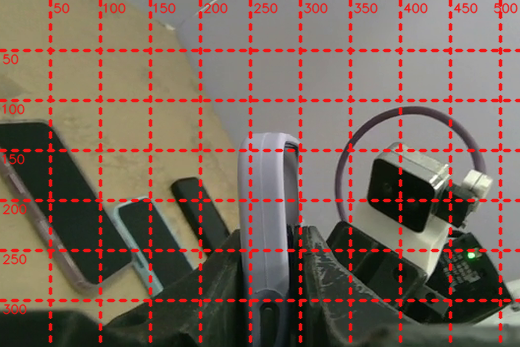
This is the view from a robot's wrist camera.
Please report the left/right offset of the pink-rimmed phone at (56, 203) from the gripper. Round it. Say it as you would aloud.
left eighteen centimetres
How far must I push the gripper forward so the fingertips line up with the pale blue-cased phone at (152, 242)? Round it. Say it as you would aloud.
fourteen centimetres
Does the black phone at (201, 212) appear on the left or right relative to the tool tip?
left
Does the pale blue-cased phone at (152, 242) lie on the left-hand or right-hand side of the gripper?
left
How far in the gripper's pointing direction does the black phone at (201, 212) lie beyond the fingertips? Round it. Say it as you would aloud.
twenty-four centimetres
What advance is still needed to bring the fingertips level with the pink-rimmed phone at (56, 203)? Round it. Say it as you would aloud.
twelve centimetres
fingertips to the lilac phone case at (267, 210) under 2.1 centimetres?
no
